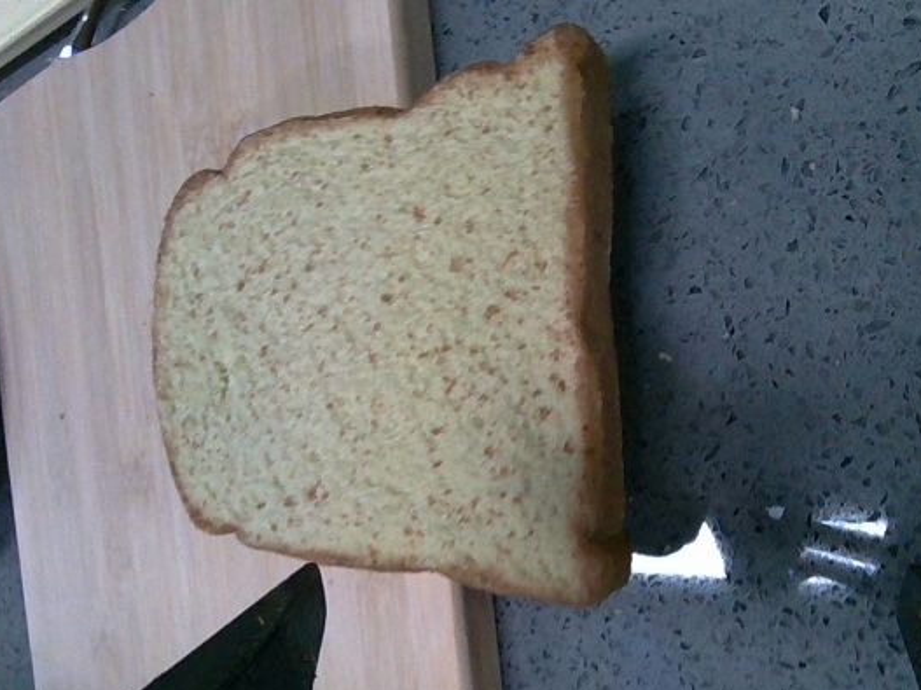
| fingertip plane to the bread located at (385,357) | 77 mm |
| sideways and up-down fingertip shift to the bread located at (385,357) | left: 45 mm, up: 1 mm |
